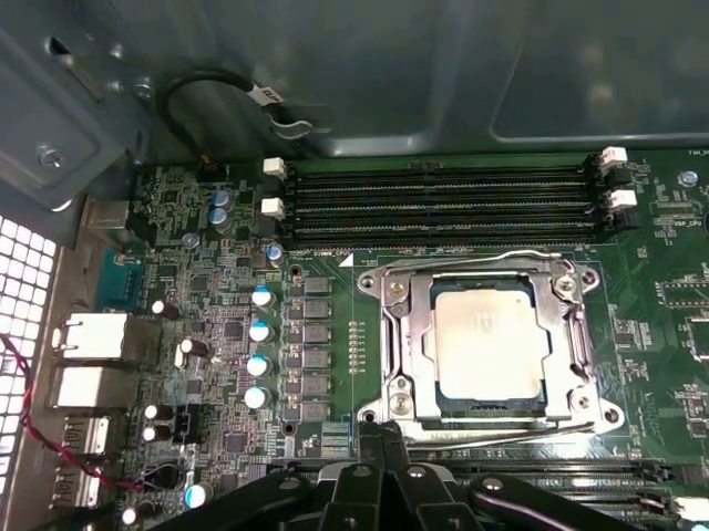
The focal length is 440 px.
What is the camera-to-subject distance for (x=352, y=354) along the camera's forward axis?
0.18 m

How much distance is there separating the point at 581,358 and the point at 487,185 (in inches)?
3.31

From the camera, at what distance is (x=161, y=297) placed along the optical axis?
19.5cm

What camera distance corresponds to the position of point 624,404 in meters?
0.17

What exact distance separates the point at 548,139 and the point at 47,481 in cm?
24.4

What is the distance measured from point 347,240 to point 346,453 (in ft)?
0.29

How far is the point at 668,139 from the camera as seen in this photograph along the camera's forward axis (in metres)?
0.20

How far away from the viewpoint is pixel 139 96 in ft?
0.54

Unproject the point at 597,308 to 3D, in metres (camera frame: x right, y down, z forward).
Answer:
(0.102, 0.016, 0.183)

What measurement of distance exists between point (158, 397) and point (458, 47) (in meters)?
0.18

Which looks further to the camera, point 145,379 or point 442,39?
point 145,379

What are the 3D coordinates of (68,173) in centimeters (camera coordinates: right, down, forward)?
(-9.8, -3.3, 14.8)

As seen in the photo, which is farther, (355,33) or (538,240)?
(538,240)

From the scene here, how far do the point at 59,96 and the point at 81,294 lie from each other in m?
0.08

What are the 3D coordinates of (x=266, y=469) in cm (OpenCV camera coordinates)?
(-3.4, 7.7, 16.8)

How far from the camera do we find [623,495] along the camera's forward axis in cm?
15.7

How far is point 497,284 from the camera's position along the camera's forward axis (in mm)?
183

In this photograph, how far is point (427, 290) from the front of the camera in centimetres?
18.2

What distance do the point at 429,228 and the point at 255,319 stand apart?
0.282 feet

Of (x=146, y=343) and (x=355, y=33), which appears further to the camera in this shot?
(x=146, y=343)

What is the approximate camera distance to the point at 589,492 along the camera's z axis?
6.23 inches
